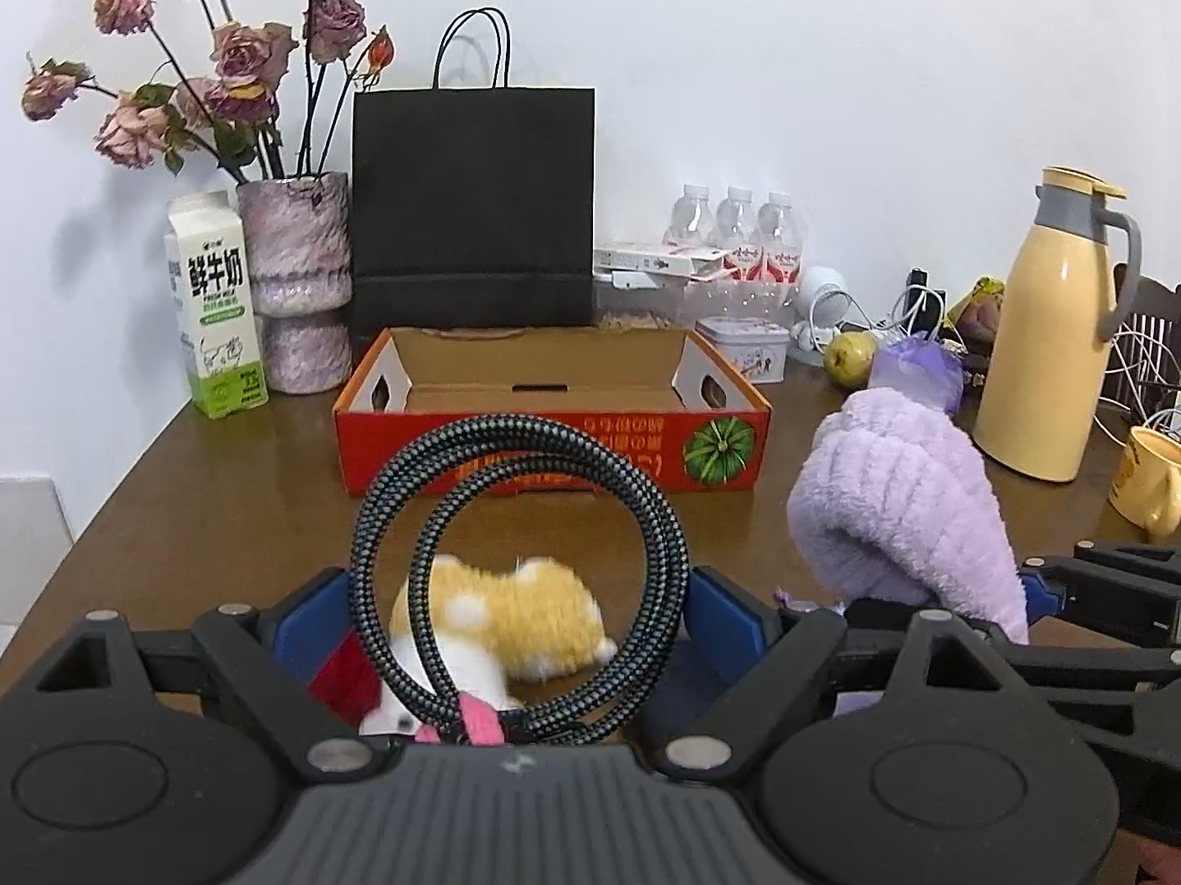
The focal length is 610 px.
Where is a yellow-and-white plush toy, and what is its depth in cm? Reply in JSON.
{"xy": [525, 610], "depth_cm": 27.4}
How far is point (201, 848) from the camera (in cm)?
4.0
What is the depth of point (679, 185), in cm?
71.9
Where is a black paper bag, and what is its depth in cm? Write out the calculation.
Pixel: (475, 208)
Edges: (348, 219), (594, 217)
Apparent size = √((594 − 348)² + (219 − 217)²) = 246 px
Actual size ≈ 25.5 cm
Depth = focal length × actual size ÷ apparent size = 610 × 25.5 ÷ 246 = 63.2 cm
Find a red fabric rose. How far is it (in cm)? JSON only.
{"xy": [344, 676], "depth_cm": 25.3}
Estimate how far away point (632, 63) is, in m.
0.650
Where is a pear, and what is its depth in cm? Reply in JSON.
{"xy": [849, 359], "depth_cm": 65.0}
